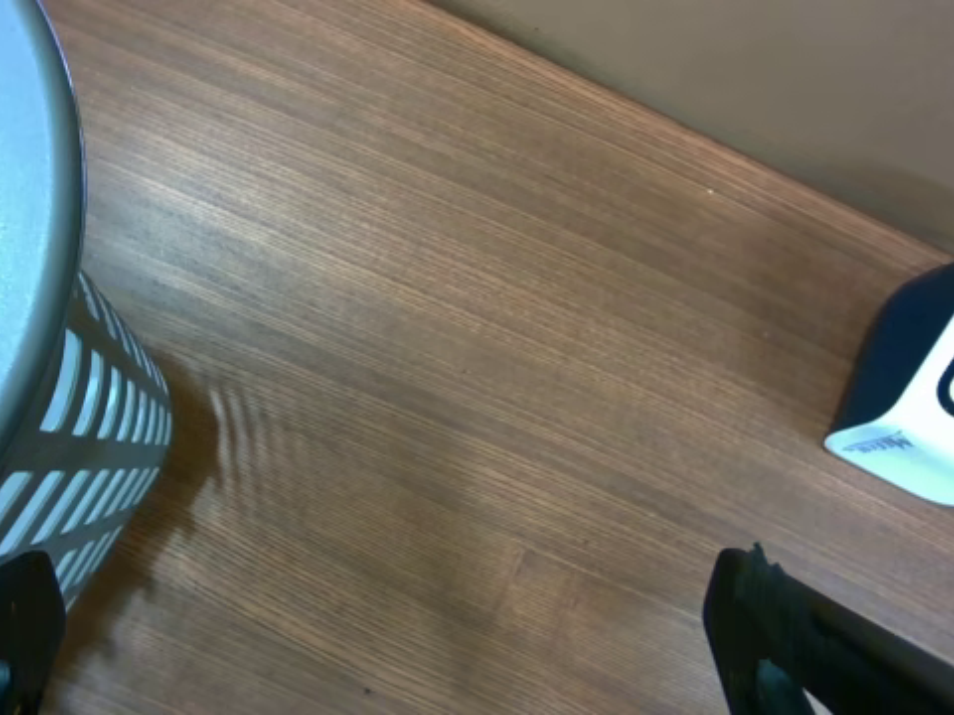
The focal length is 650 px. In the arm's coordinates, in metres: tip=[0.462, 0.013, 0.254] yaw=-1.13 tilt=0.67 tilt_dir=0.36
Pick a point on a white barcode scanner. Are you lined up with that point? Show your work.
White barcode scanner: at (927, 428)
Going straight down, the gripper lands at: (352, 520)
Offset right in the image ≈ 0.288 m
Offset up in the image ≈ 0.050 m
Image right, in the arm's axes = (cos(yaw), sin(yaw)) = (cos(-1.13), sin(-1.13)) = (0.427, -0.904)
Image up, in the arm's axes = (-sin(yaw), cos(yaw)) = (0.904, 0.427)
Move = offset right * image right + offset up * image up = 0.288 * (0.427, -0.904) + 0.050 * (0.904, 0.427) = (0.168, -0.239) m
Target = tip + move = (0.462, 0.013) + (0.168, -0.239) = (0.630, -0.226) m
Length of the move = sqrt(0.168^2 + (-0.239)^2) = 0.292 m
Lined up (within 0.02 m)? 0.292 >= 0.02, so no
